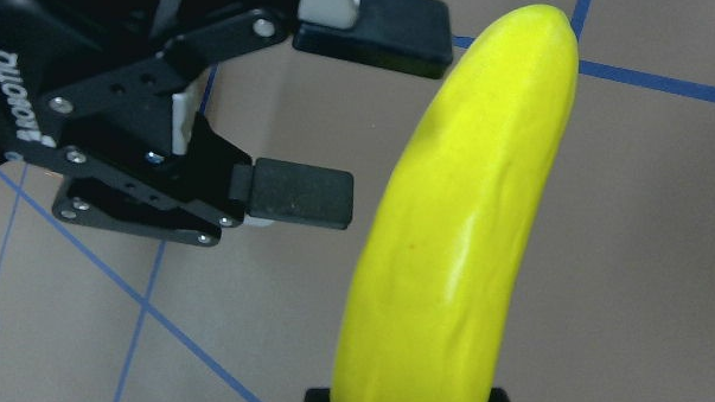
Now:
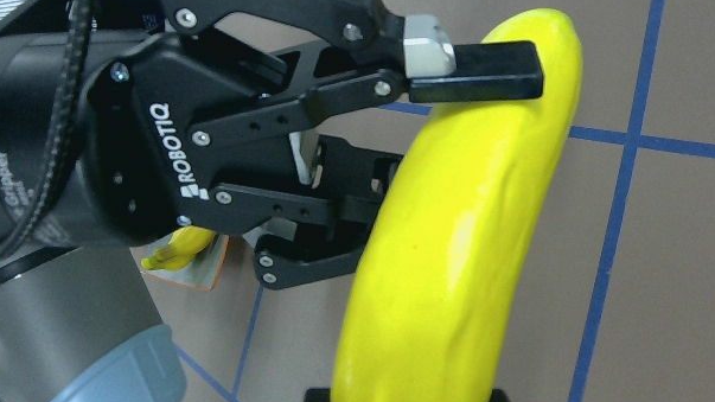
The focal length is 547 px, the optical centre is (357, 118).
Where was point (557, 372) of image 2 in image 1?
hidden
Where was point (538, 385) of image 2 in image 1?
hidden
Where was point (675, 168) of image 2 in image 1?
[603, 93]
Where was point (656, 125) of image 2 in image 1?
[590, 48]
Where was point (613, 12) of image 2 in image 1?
out of view
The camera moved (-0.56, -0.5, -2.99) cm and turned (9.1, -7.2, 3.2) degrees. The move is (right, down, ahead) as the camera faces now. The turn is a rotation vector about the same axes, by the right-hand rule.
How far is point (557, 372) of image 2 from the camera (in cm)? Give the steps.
In image 1: hidden, so can't triangulate
Depth by eye ≈ 43.0 cm
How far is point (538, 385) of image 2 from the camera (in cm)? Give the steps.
In image 1: hidden, so can't triangulate
Depth by eye ≈ 43.8 cm
